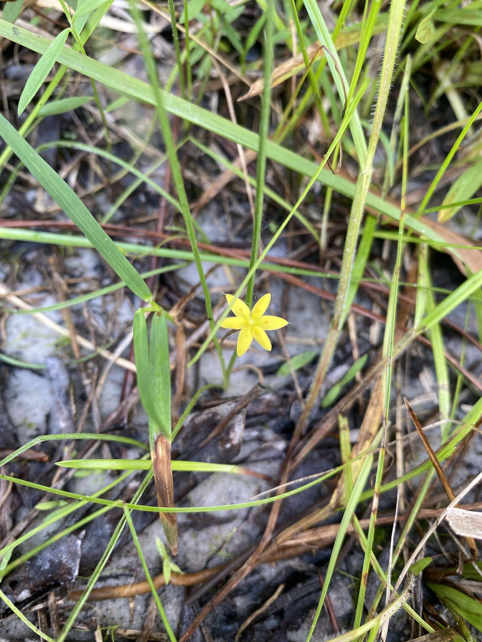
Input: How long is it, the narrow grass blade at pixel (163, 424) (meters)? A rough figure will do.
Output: 0.07
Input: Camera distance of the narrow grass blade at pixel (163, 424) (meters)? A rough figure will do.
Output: 0.13
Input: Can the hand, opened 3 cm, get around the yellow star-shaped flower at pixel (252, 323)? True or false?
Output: true
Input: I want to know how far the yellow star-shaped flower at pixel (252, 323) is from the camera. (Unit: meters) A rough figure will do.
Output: 0.14
